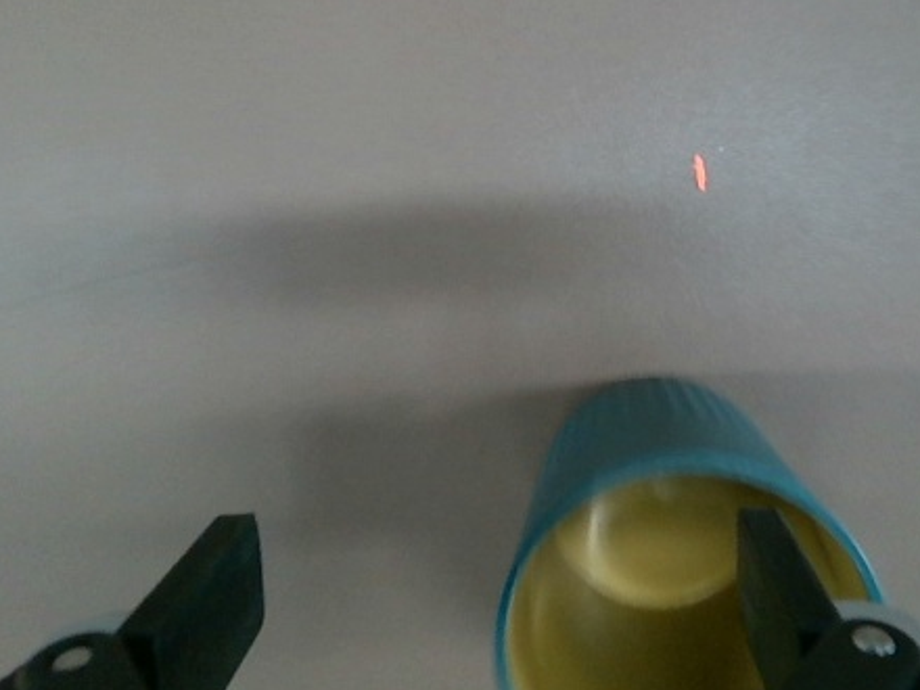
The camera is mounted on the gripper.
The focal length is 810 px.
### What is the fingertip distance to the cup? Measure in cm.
10.2 cm

